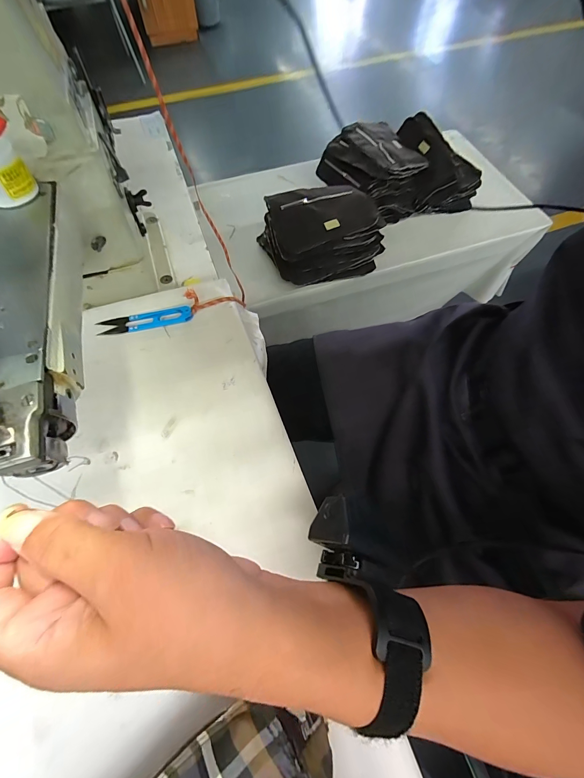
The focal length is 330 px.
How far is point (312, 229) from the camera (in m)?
0.63
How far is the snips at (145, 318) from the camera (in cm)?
36.0
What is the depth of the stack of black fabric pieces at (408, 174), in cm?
77.9
